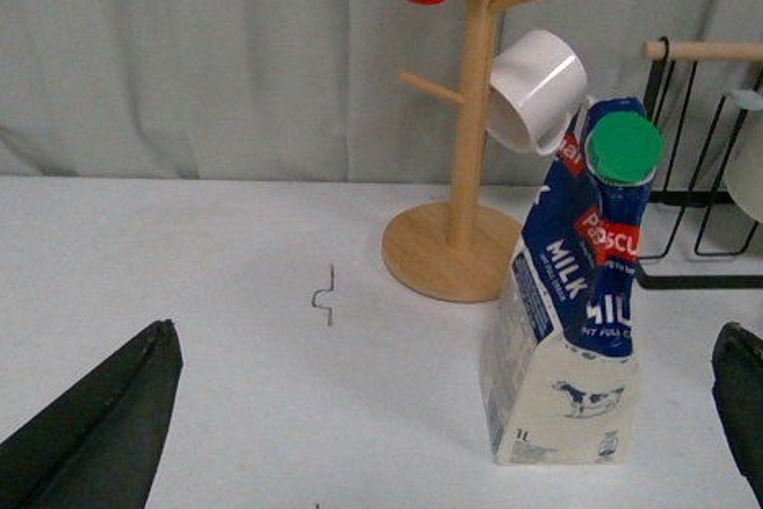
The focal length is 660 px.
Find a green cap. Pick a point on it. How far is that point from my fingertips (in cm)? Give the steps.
Where the fingertips would meet: at (432, 328), depth ≈ 10.2 cm
Green cap: at (624, 148), depth ≈ 28.2 cm
Ahead = object depth - fingertip depth = 28.2 - 10.2 = 18.0 cm
Right of the fingertips ≈ 9.9 cm
Down from the fingertips ≈ -4.0 cm
Distance = √(ahead² + right² + down²) = √(18.0² + 9.9² + (-4.0)²) = 20.9 cm
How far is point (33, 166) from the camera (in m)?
0.638
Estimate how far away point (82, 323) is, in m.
0.471
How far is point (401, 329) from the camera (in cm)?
47.2
